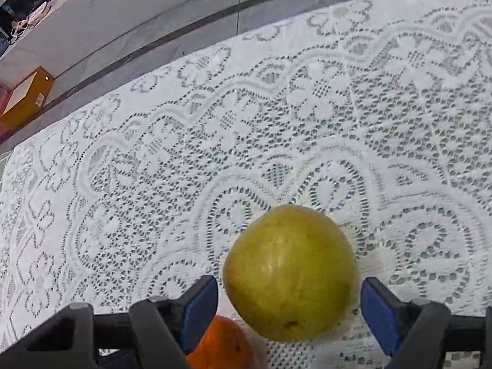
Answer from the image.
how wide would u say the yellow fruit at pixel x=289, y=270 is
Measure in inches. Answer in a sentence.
The real width of the yellow fruit at pixel x=289, y=270 is roughly 2.4 in.
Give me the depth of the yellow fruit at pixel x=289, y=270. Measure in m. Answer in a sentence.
The camera is separated from the yellow fruit at pixel x=289, y=270 by 0.152 m.
